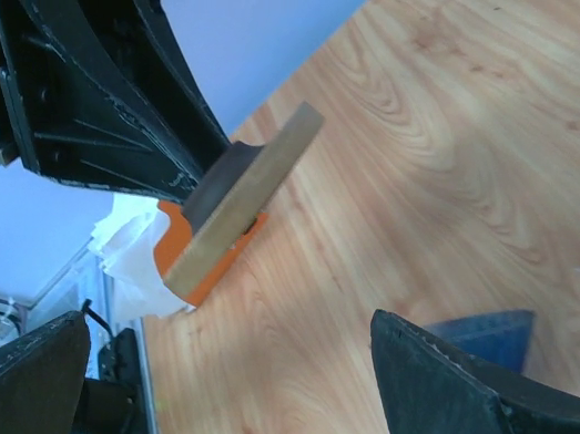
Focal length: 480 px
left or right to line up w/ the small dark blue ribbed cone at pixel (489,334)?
Going by the photo, right.

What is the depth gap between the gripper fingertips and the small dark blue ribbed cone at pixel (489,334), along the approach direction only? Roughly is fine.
The small dark blue ribbed cone at pixel (489,334) is 3 inches ahead.

